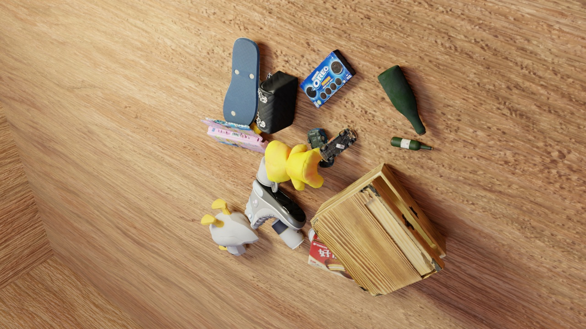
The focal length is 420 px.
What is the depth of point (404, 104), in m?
0.95
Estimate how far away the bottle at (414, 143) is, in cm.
103.8
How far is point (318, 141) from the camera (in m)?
1.17
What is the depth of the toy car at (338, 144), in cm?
114.5
